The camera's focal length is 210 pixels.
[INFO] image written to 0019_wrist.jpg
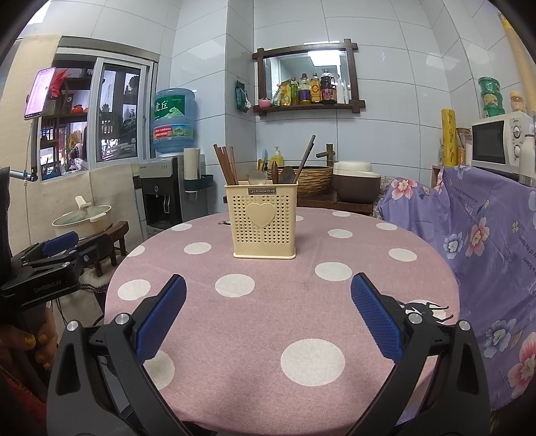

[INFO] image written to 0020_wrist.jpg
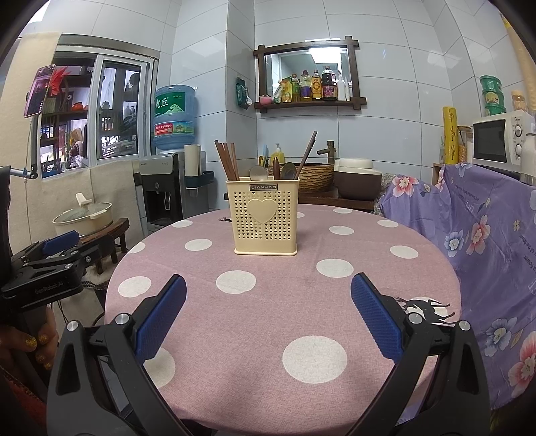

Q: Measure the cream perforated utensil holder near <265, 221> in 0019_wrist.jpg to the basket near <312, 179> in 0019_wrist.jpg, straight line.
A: 66.0 centimeters
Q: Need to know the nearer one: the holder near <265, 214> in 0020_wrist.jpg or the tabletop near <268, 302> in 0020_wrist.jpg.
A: The tabletop
